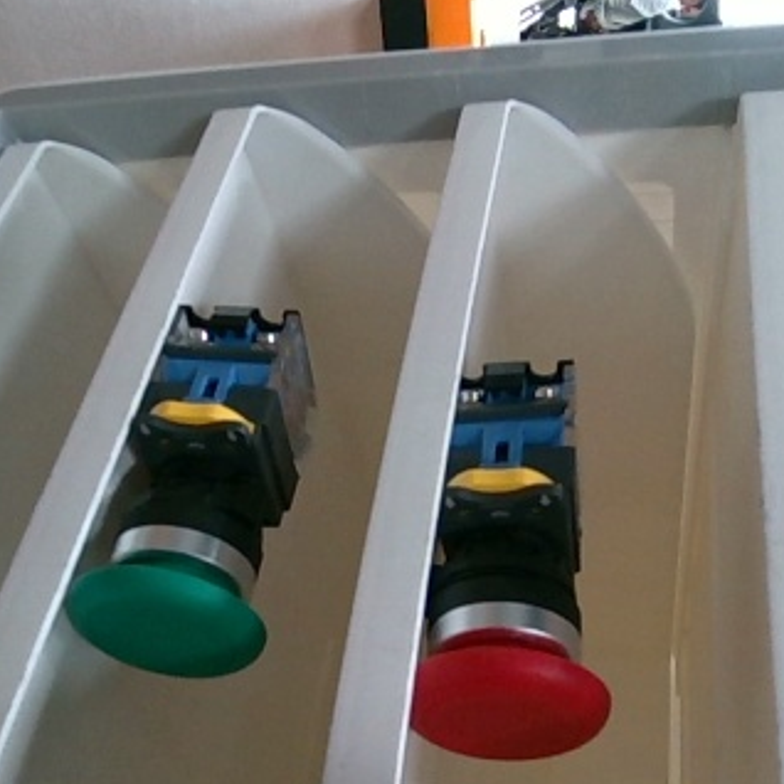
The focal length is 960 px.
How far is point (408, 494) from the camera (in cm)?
17.9
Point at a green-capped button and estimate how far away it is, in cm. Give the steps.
Location: (168, 615)
Edges: (74, 582), (261, 645)
Size in pixels = √((261 - 74)² + (645 - 582)²) = 197 px
True size ≈ 3.6 cm
Distance = focal length · true size / size in pixels = 960 · 3.6 / 197 = 17.5 cm
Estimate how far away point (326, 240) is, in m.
0.260
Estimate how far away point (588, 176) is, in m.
0.244
